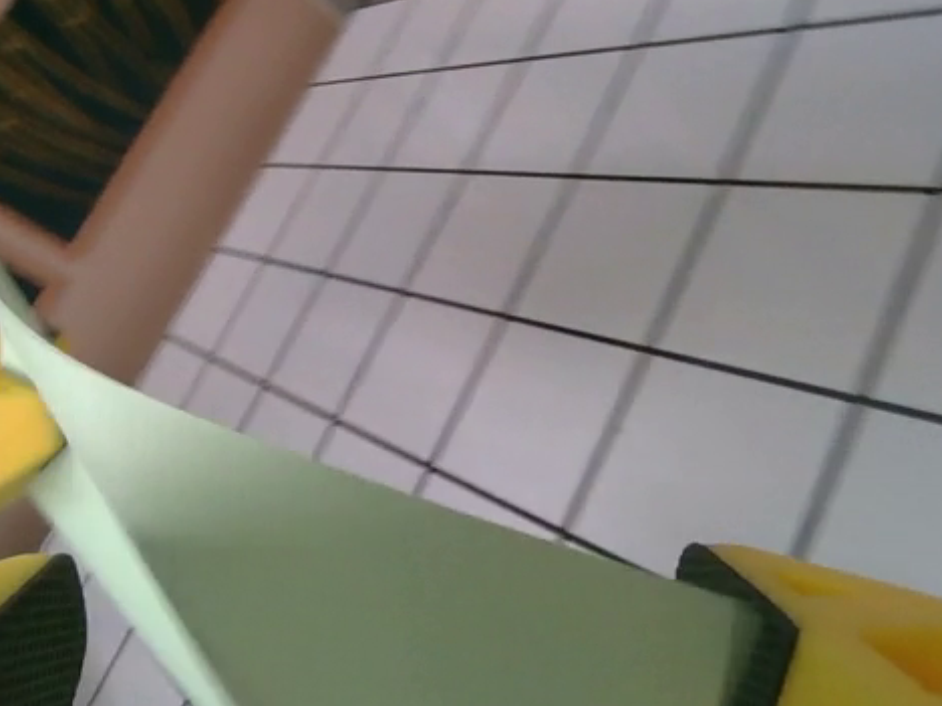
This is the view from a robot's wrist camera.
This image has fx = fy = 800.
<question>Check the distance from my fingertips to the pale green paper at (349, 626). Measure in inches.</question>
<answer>about 0.4 in</answer>
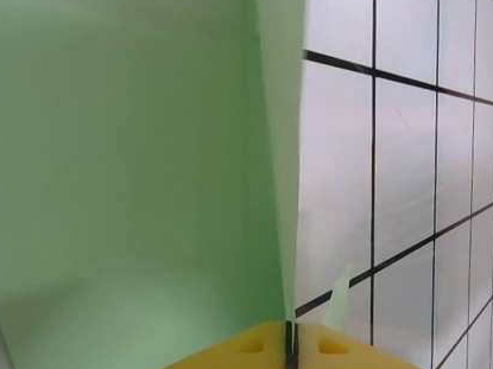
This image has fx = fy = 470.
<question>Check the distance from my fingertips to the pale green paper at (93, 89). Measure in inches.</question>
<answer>about 2.9 in</answer>
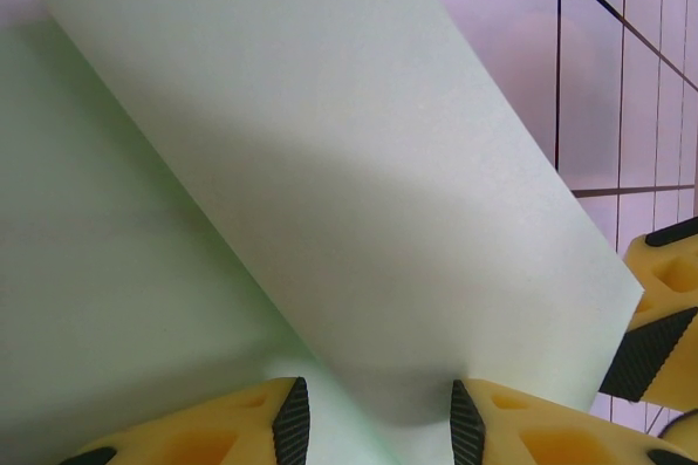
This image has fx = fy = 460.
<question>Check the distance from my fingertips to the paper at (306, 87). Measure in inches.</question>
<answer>about 2.4 in</answer>
